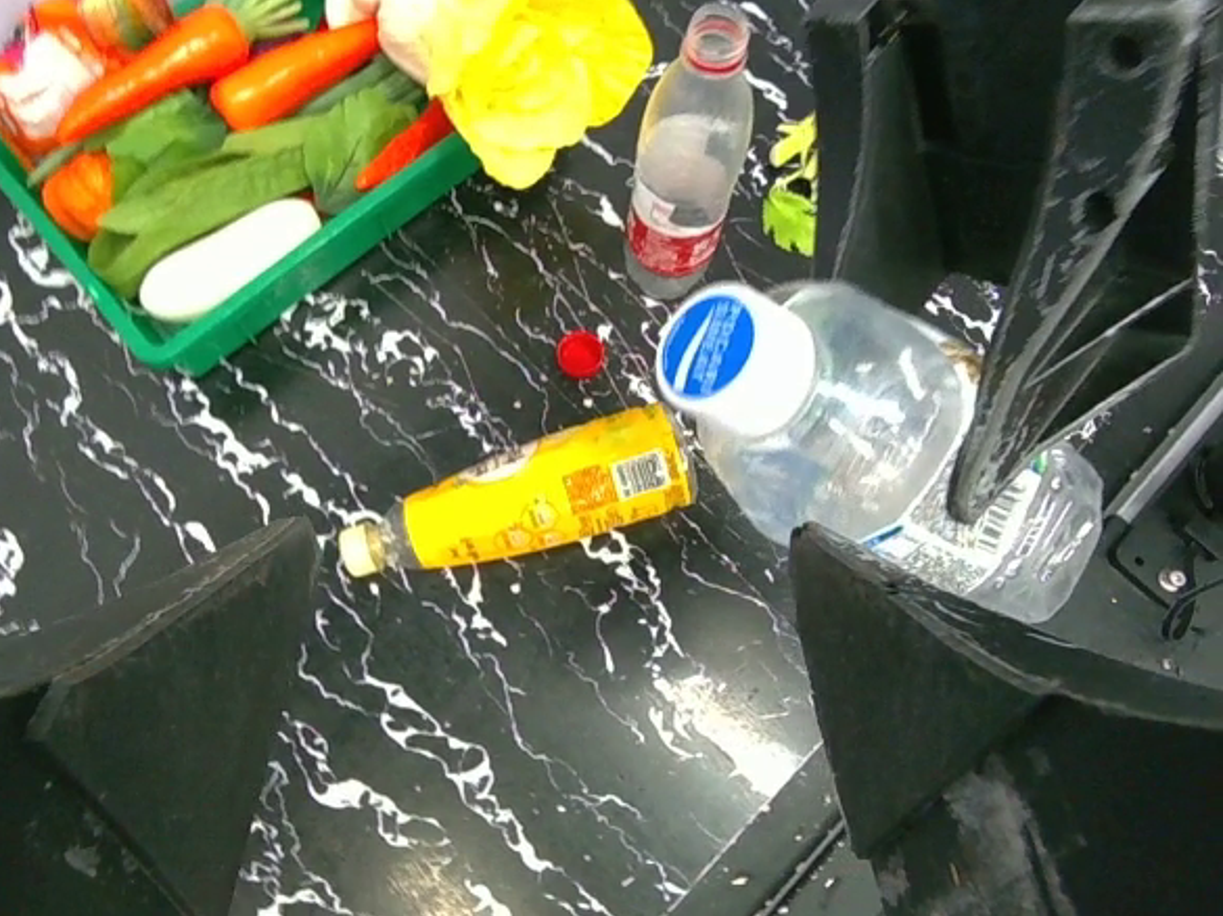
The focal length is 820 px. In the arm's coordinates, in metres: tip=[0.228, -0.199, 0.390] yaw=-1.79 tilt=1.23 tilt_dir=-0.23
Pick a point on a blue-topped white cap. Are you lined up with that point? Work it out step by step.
Blue-topped white cap: pixel (732, 354)
Going straight down, the gripper lands at: (542, 679)
Gap right in the image ≈ 0.038 m
Gap up in the image ≈ 0.039 m
Image right, in the arm's axes = (cos(yaw), sin(yaw)) = (cos(-1.79), sin(-1.79)) = (-0.217, -0.976)
Image up, in the arm's axes = (-sin(yaw), cos(yaw)) = (0.976, -0.217)
Move = gap right · image right + gap up · image up = 0.038 · (-0.217, -0.976) + 0.039 · (0.976, -0.217) = (0.030, -0.046) m
Goal = tip + move = (0.228, -0.199) + (0.030, -0.046) = (0.258, -0.245) m
Length of the move = √(0.030² + (-0.046)²) = 0.055 m
Lined up (within 0.02 m)? 0.055 ≥ 0.02, so no
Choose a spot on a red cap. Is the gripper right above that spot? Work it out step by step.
Red cap: pixel (580, 346)
Going straight down, the gripper lands at: (542, 679)
Gap right in the image ≈ 0.023 m
Gap up in the image ≈ 0.223 m
Image right, in the arm's axes = (cos(yaw), sin(yaw)) = (cos(-1.79), sin(-1.79)) = (-0.217, -0.976)
Image up, in the arm's axes = (-sin(yaw), cos(yaw)) = (0.976, -0.217)
Move = gap right · image right + gap up · image up = 0.023 · (-0.217, -0.976) + 0.223 · (0.976, -0.217) = (0.213, -0.071) m
Goal = tip + move = (0.228, -0.199) + (0.213, -0.071) = (0.441, -0.270) m
Length of the move = √(0.213² + (-0.071)²) = 0.225 m
Lined up (within 0.02 m)? 0.225 ≥ 0.02, so no
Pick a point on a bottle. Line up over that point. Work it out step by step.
Bottle: pixel (695, 134)
Going straight down, the gripper lands at: (542, 679)
Gap right in the image ≈ 0.079 m
Gap up in the image ≈ 0.272 m
Image right, in the arm's axes = (cos(yaw), sin(yaw)) = (cos(-1.79), sin(-1.79)) = (-0.217, -0.976)
Image up, in the arm's axes = (-sin(yaw), cos(yaw)) = (0.976, -0.217)
Move = gap right · image right + gap up · image up = 0.079 · (-0.217, -0.976) + 0.272 · (0.976, -0.217) = (0.248, -0.136) m
Goal = tip + move = (0.228, -0.199) + (0.248, -0.136) = (0.476, -0.335) m
Length of the move = √(0.248² + (-0.136)²) = 0.283 m
Lined up already (within 0.02 m)? 0.283 ≥ 0.02, so no
